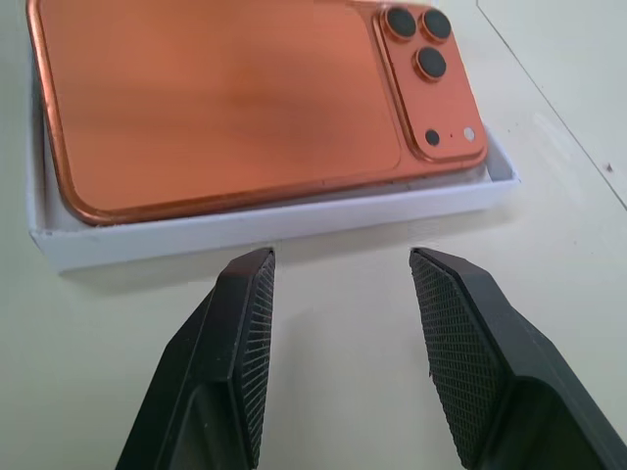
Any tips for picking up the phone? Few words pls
Grip gently by its edges, avoid the lenses
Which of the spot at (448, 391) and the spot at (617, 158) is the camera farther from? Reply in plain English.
Given the spot at (448, 391) and the spot at (617, 158), the farther one from the lens is the spot at (617, 158).
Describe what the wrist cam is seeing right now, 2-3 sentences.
An orange phone lies camera side up in a shallow white box on a pale, off-white surface. Two dark gripper fingers with ridged inner faces reach in from the bottom of the view, open and with nothing between them.
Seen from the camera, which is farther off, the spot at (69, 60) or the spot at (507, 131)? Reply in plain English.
Ranking the spot at (69, 60) and the spot at (507, 131) by depth, the farther comes out as the spot at (507, 131).
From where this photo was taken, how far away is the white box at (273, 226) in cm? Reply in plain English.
In this image, the depth of the white box at (273, 226) is roughly 13.2 centimetres.
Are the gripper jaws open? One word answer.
Yes
